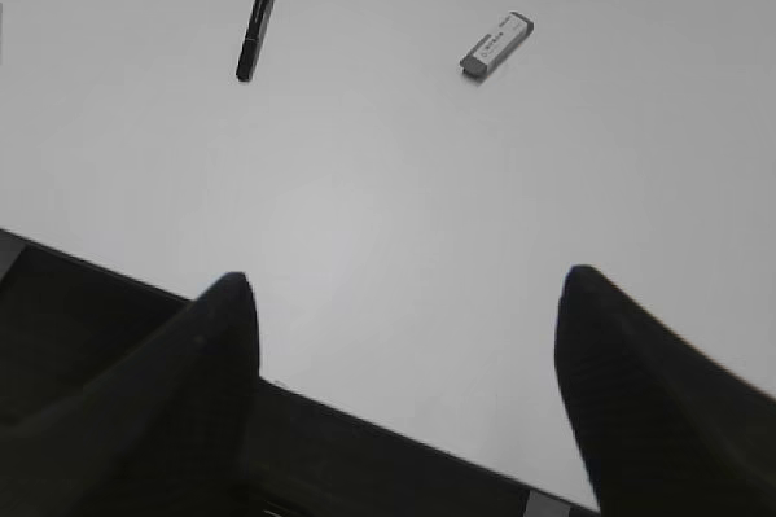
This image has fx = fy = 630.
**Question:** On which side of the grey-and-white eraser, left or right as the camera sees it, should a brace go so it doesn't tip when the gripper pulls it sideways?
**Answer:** left

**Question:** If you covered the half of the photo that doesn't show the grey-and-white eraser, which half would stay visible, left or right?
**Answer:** right

